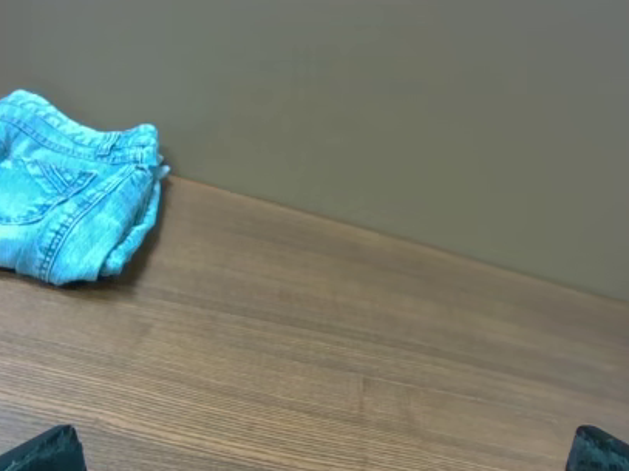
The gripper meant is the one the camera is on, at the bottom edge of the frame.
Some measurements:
Which way, and how far, should the hand shift sideways to be centered on the blue garment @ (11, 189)?
27.3 cm to the left, roughly.
Would moving the gripper 10 cm in its pointing direction leave it still before the blue garment? Yes or no?
Yes
